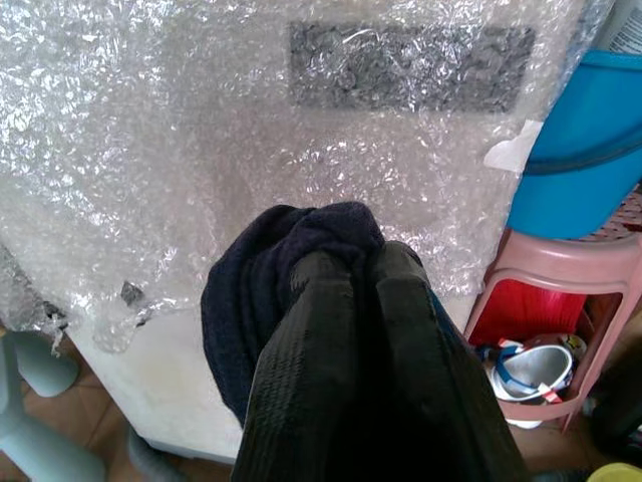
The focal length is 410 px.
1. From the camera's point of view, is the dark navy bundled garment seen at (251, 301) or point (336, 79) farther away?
point (336, 79)
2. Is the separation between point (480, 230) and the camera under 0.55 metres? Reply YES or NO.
YES
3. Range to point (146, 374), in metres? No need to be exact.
about 0.56 metres
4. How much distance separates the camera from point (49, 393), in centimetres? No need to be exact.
about 87 centimetres
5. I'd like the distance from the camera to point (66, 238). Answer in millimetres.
about 328 millimetres
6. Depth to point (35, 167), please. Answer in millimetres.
about 296 millimetres
